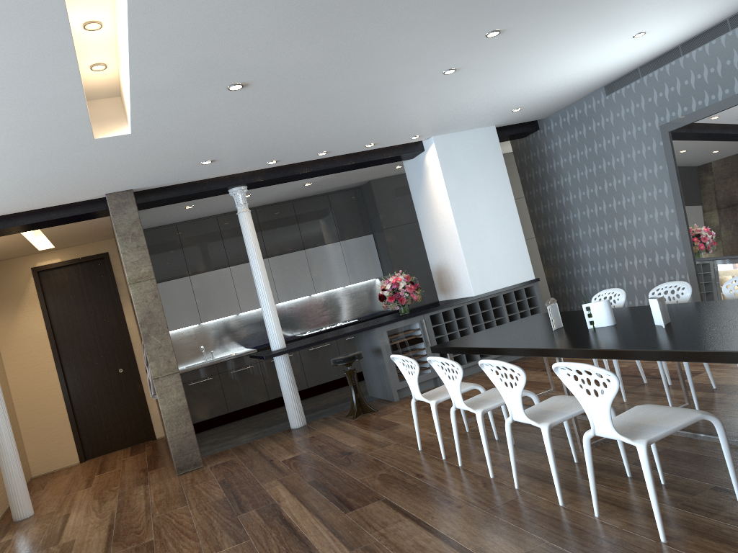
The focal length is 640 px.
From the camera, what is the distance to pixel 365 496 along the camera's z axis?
4.43 metres

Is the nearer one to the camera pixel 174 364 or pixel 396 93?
pixel 396 93

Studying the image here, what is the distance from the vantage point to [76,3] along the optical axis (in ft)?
11.4

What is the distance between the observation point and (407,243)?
10.2m

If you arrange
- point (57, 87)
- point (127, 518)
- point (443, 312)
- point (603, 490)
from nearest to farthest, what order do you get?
point (603, 490), point (57, 87), point (127, 518), point (443, 312)

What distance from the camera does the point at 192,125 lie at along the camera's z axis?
201 inches

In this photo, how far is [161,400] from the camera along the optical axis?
6.57 m

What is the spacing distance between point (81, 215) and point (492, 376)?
501 cm

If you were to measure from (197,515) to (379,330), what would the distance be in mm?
3156

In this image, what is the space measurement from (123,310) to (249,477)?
176 inches

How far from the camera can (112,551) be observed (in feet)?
15.3

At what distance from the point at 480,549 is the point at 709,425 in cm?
189

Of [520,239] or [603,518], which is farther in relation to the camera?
[520,239]

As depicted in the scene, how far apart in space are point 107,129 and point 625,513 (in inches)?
170

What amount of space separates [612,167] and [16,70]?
6538 millimetres

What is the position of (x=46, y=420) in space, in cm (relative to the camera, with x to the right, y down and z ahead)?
(-444, 199, 879)

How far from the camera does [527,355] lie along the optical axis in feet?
14.2

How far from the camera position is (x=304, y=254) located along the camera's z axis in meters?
10.0

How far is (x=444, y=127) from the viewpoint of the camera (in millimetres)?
7635

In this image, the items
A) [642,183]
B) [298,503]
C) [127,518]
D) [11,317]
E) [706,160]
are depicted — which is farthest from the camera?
[11,317]

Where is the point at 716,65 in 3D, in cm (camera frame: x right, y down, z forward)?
(339, -206, 623)

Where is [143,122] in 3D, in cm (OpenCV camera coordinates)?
(-166, -114, 472)

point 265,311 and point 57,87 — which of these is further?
point 265,311
